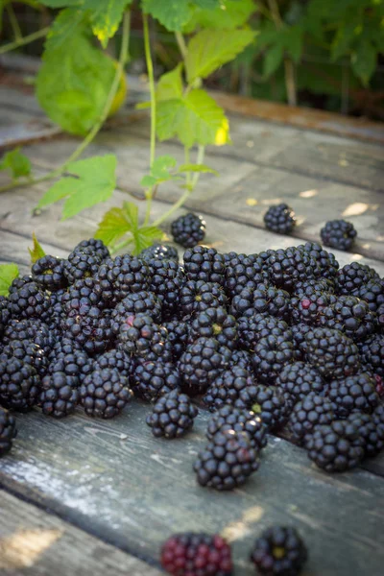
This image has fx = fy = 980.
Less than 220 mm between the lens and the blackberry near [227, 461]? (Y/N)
N
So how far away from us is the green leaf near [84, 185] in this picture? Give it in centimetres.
50.5 cm
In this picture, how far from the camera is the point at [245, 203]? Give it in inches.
22.9 in
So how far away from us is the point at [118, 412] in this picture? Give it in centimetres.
39.6 cm
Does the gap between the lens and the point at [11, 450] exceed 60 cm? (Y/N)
N
